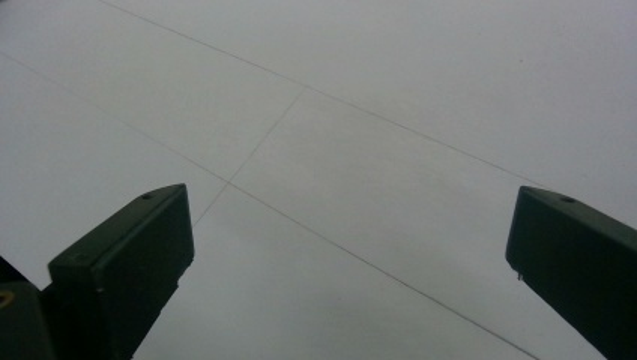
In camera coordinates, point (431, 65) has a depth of 24 cm.
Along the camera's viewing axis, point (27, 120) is 25 cm out.
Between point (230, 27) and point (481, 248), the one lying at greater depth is point (230, 27).
